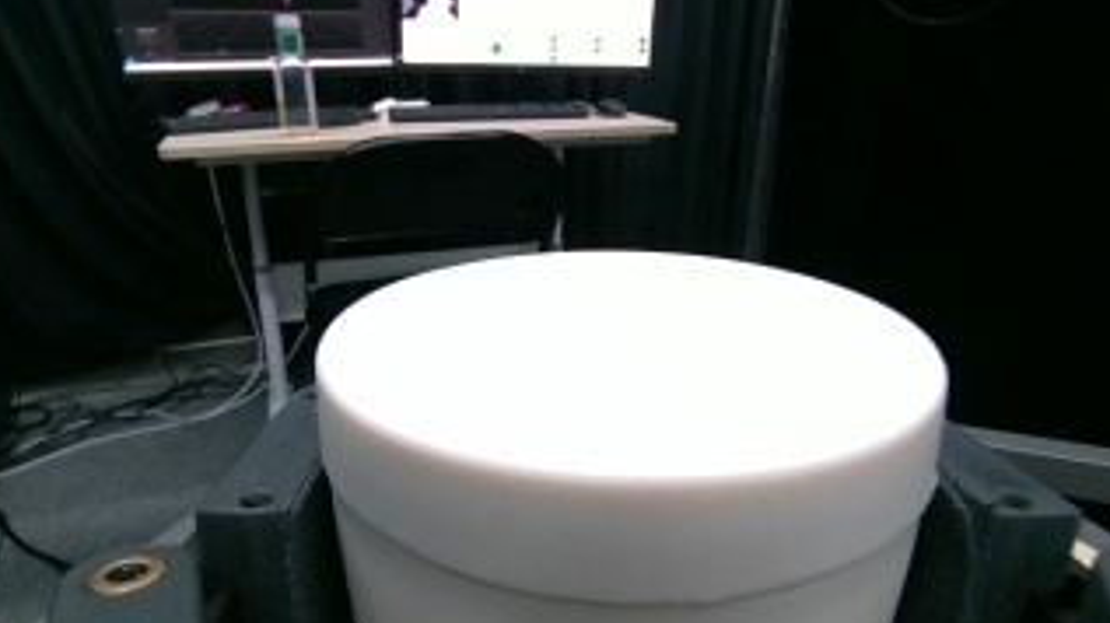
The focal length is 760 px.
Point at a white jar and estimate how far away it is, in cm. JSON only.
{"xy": [632, 498], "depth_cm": 5.4}
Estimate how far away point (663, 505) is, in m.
0.05
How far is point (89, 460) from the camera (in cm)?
172.7
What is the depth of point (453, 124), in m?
1.65
